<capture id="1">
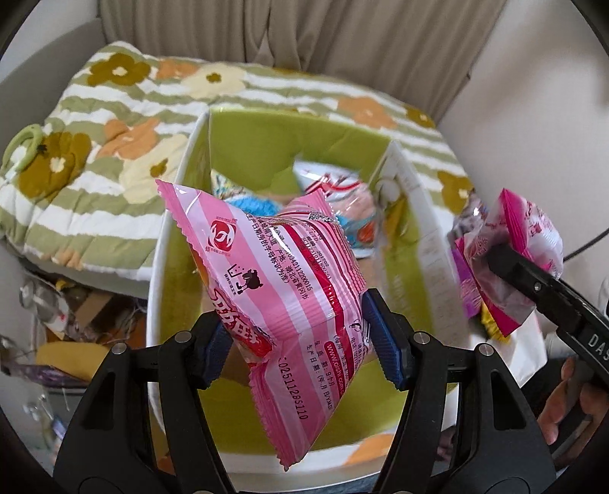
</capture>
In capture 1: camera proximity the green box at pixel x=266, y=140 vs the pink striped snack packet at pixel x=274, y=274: pink striped snack packet
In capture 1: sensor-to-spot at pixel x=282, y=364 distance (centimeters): 9
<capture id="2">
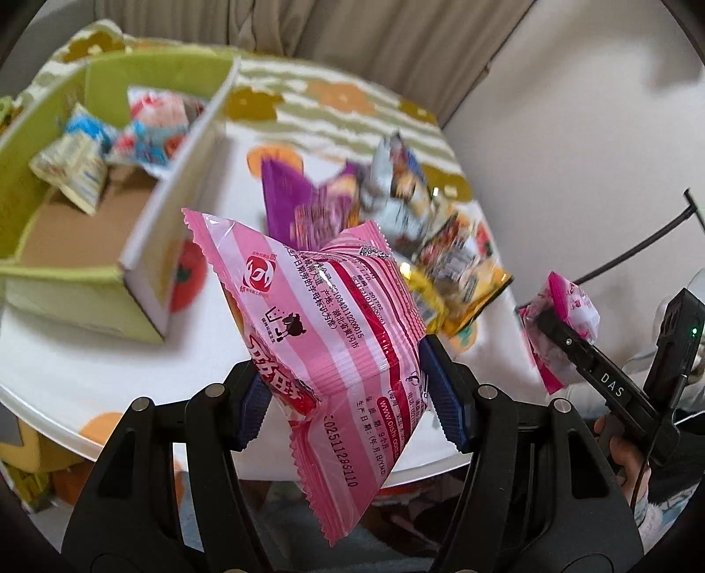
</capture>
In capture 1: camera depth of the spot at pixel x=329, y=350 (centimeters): 9
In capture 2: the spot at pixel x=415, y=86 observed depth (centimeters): 120
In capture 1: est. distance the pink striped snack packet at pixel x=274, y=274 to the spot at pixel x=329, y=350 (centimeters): 4
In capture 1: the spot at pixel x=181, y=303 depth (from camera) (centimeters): 16
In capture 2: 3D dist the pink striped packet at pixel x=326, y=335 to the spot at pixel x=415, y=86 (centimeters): 154
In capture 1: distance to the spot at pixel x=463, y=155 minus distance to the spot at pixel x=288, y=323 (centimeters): 98
